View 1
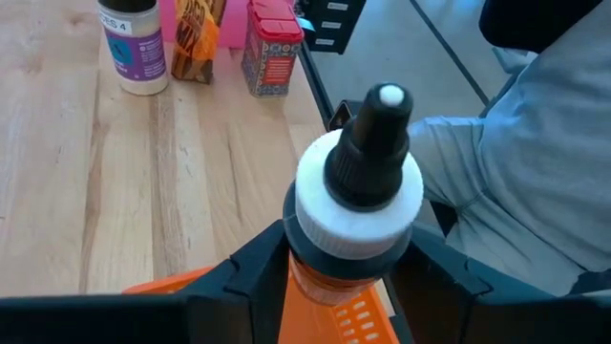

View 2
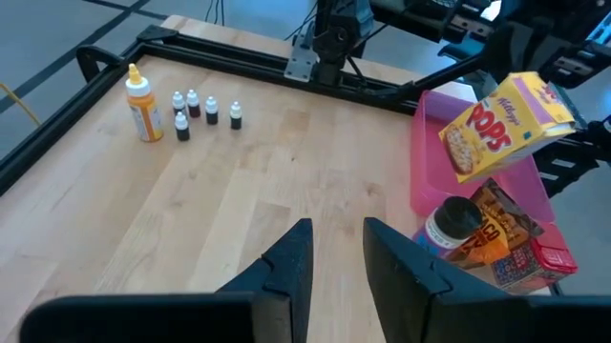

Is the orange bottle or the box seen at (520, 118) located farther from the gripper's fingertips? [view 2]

orange bottle

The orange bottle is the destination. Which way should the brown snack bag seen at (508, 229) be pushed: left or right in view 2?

left

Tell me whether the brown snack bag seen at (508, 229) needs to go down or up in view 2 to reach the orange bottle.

up

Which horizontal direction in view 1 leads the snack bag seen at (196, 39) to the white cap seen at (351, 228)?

right

